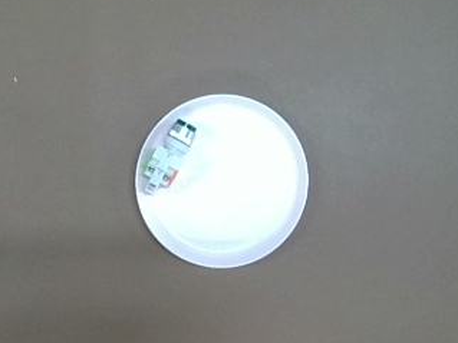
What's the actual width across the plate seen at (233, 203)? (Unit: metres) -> 0.186 metres
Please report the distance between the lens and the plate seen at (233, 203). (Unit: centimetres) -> 61.4 centimetres
